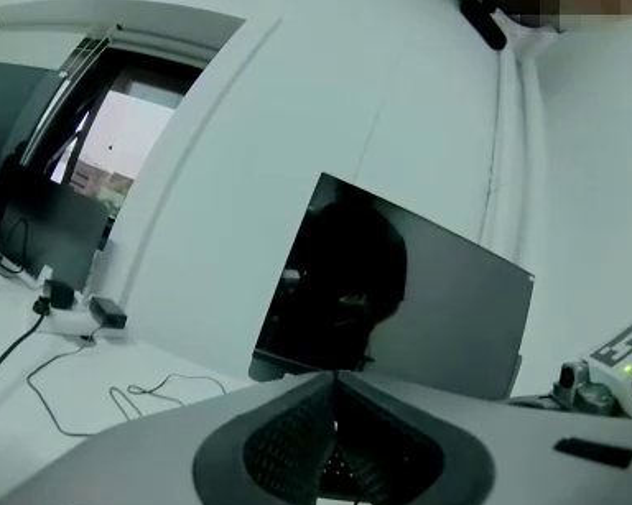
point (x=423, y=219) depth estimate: 0.492 metres
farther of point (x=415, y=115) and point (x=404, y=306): Point (x=415, y=115)
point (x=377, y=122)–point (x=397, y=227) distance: 0.489 metres
